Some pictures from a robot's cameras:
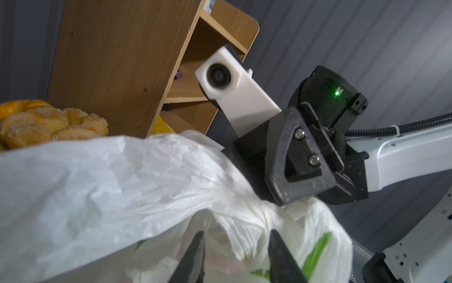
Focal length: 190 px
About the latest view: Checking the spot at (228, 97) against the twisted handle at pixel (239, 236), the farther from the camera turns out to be the spot at (228, 97).
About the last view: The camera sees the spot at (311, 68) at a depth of 567 mm.
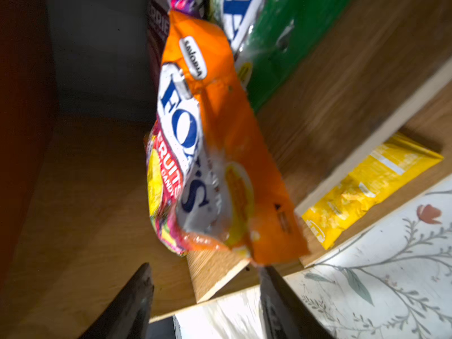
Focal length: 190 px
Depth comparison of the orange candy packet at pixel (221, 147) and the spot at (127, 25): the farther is the spot at (127, 25).
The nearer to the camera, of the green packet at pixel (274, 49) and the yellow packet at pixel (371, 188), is the green packet.
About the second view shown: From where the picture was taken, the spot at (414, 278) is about 187 mm away.
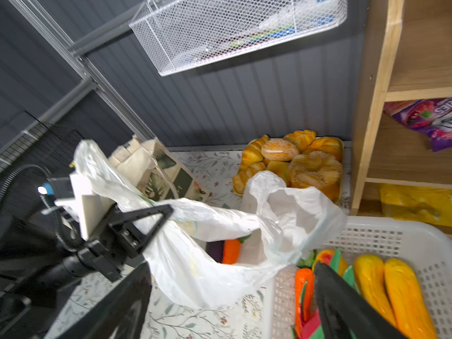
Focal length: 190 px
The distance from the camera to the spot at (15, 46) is 569 mm.
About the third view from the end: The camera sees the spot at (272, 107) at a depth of 158 mm.
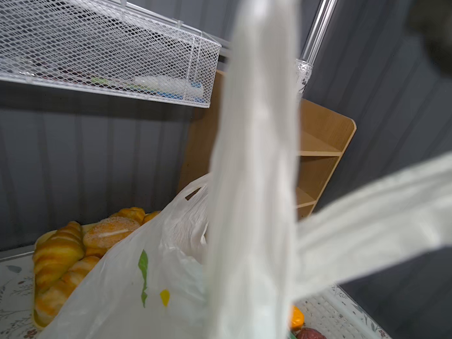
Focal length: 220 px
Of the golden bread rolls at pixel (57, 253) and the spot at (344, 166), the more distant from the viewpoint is the spot at (344, 166).
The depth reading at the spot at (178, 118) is 555 mm.
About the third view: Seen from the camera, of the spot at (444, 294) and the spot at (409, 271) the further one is the spot at (409, 271).
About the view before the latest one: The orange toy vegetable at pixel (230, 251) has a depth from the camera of 418 mm.
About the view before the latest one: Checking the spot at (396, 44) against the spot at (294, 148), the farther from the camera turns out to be the spot at (294, 148).
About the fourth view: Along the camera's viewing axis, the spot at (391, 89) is 526 mm out.
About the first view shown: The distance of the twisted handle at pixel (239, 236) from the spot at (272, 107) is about 99 mm.
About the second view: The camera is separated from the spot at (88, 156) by 216 mm.
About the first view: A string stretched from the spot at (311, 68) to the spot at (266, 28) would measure 186 mm.
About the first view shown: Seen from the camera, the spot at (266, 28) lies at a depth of 584 mm.
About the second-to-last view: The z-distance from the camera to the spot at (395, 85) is 187 mm.
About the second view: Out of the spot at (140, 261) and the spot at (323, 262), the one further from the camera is the spot at (323, 262).
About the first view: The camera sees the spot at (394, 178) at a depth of 226 mm.
